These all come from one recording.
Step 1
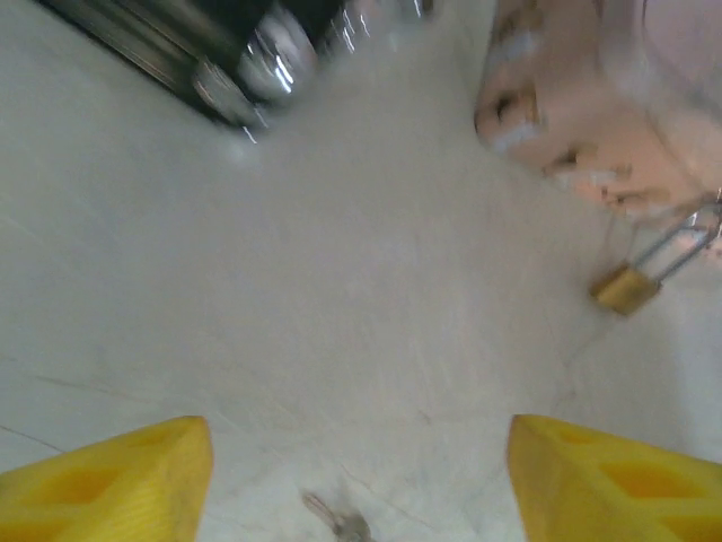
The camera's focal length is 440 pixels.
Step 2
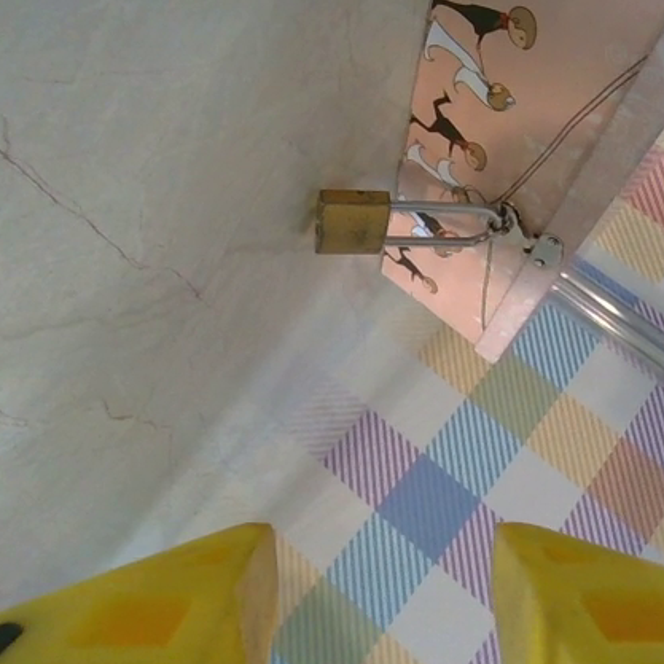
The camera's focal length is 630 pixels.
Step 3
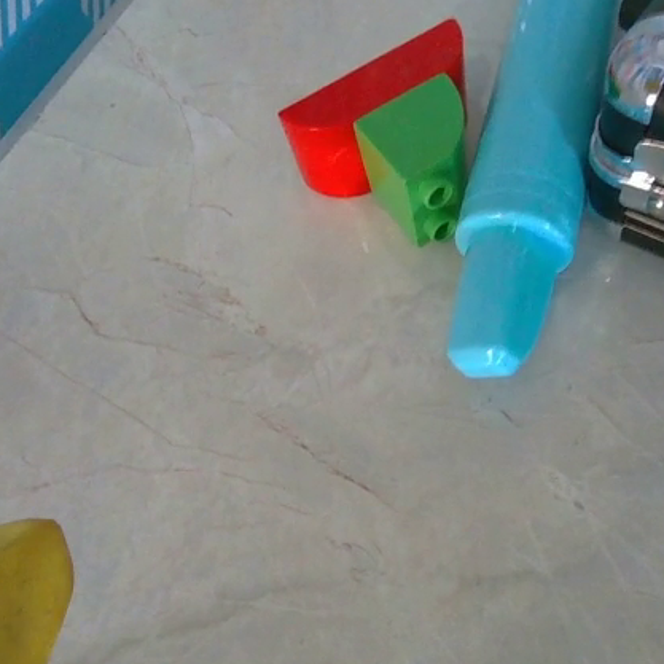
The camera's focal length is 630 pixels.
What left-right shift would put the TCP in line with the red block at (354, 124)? Left 0.7 centimeters
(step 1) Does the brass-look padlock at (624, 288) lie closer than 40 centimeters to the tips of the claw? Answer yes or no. Yes
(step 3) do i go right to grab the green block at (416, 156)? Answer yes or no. Yes
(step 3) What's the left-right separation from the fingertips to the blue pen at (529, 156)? Right 3.9 centimeters
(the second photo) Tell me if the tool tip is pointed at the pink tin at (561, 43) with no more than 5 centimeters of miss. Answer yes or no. No
